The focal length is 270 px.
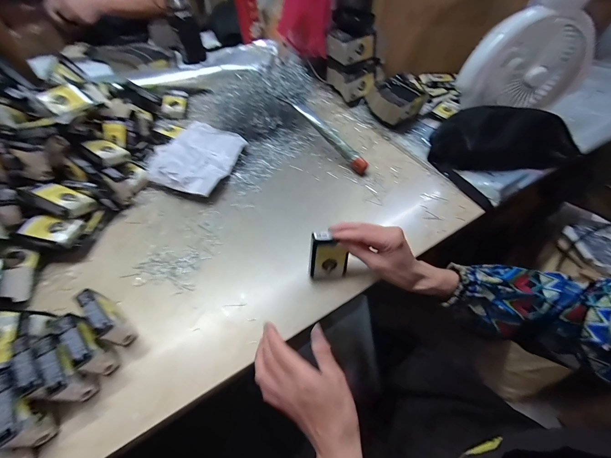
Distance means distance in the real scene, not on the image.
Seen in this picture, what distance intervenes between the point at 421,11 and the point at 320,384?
2.917 feet

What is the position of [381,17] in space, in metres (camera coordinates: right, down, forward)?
(0.217, -0.608, 0.775)

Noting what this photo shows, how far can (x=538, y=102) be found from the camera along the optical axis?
655mm

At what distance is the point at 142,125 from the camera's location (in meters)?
0.58

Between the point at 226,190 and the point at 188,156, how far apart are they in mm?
113

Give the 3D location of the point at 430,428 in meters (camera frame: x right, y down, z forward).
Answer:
(0.207, 0.330, 0.446)

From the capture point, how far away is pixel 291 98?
59.0 cm

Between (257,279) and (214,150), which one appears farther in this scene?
(214,150)

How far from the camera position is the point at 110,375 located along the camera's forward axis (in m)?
0.34

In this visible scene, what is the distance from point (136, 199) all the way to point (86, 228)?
0.10m

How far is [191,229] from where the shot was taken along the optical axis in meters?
0.47

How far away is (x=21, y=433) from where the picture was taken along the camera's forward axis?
26.5 cm

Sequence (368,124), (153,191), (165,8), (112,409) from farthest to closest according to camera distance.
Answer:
(165,8), (368,124), (153,191), (112,409)

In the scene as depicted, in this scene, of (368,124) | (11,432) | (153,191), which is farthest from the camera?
(368,124)

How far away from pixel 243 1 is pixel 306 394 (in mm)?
988

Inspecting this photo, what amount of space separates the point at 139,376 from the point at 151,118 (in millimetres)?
551

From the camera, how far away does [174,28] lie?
806 millimetres

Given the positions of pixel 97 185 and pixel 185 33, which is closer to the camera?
pixel 97 185

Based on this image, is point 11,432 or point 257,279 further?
point 257,279

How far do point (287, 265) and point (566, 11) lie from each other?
67.1 cm

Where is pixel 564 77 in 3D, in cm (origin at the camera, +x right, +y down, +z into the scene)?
(57.9, -33.9, 60.3)

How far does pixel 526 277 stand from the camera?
0.35 metres

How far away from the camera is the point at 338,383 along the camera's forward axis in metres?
0.29
